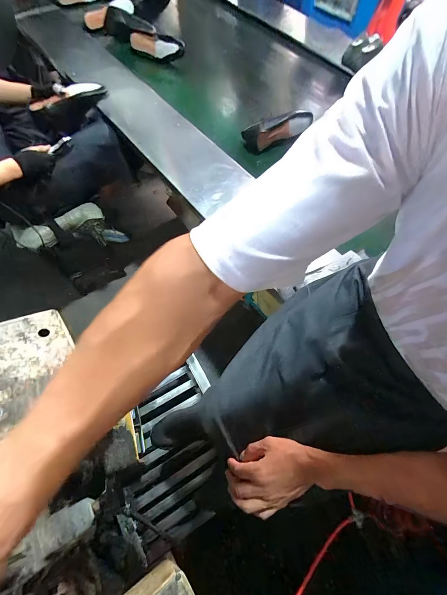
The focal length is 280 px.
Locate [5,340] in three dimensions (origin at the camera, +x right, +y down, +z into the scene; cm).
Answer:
(-42.7, 8.4, 54.5)

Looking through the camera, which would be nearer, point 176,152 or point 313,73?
point 176,152

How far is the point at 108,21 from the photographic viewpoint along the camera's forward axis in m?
1.295

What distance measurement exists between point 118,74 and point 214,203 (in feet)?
3.239

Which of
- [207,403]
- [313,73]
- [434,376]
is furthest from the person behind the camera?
[313,73]

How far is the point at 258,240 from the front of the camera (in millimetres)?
209

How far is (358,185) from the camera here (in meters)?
0.195

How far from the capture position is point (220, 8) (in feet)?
4.944

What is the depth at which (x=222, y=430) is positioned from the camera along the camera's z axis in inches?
20.68

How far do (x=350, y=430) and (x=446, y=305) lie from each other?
0.297 m

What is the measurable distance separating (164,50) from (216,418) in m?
1.474

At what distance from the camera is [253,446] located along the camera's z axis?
0.486 m

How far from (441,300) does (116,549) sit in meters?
1.072

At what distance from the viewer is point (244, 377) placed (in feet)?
1.768

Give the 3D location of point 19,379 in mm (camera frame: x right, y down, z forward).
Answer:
(-379, 152, 516)

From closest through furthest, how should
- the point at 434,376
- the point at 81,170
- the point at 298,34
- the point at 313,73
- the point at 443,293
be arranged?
1. the point at 443,293
2. the point at 434,376
3. the point at 81,170
4. the point at 313,73
5. the point at 298,34

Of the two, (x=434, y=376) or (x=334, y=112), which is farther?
(x=434, y=376)

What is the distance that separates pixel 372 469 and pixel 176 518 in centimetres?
76.5

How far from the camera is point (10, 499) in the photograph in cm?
18.3

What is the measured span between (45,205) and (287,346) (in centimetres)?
106.4

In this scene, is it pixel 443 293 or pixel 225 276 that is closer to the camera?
pixel 225 276

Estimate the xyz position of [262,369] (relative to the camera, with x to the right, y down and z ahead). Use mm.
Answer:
(76, 137, 532)

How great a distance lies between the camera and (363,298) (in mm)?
518
